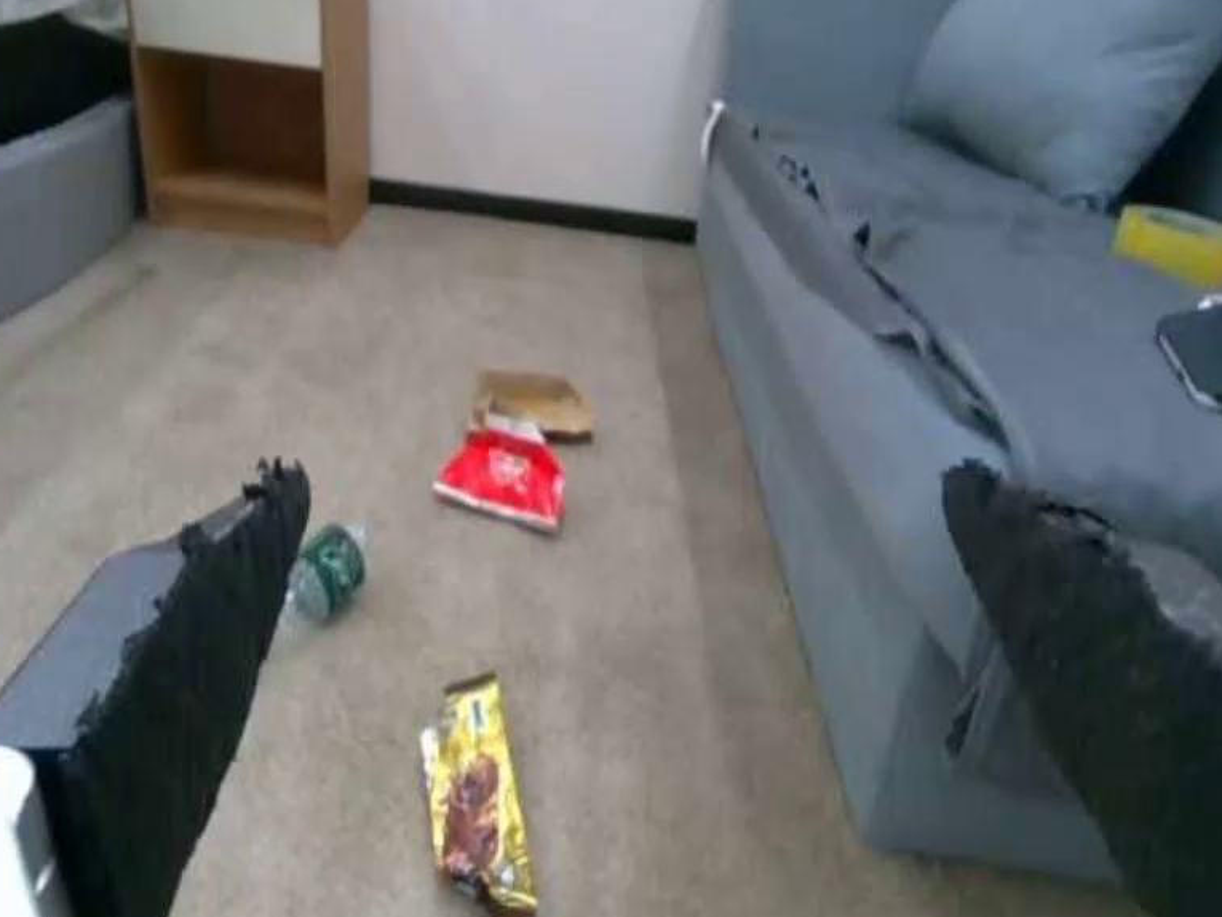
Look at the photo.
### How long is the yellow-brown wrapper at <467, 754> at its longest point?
180 mm

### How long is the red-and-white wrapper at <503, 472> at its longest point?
147 mm

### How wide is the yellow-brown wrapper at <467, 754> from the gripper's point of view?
75 mm

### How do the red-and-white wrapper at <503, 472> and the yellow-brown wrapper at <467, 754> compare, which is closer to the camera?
the yellow-brown wrapper

